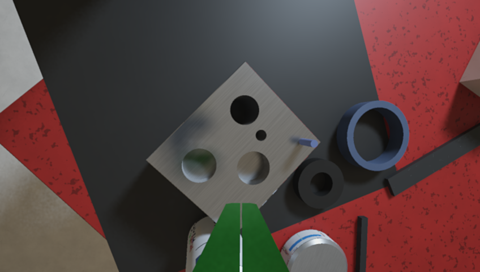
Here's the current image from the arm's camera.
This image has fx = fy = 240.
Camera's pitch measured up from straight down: 11 degrees
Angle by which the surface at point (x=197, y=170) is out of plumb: 90 degrees
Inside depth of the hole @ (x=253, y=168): 2.1 centimetres
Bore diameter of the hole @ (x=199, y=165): 3.3 centimetres
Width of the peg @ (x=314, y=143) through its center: 0.7 centimetres
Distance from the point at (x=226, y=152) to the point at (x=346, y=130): 17.3 centimetres
